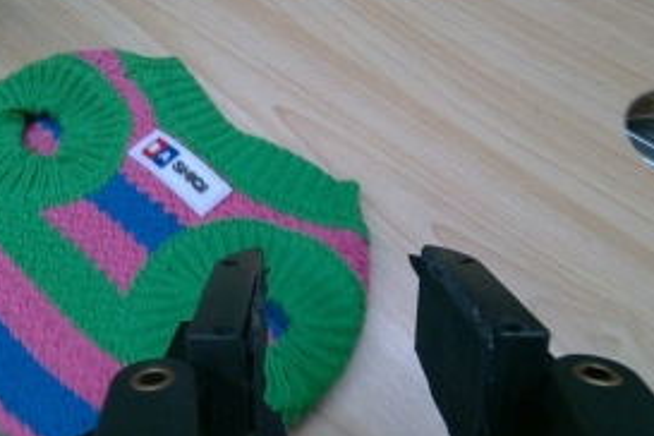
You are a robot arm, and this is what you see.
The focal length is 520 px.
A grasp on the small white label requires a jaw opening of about 1.4 cm.
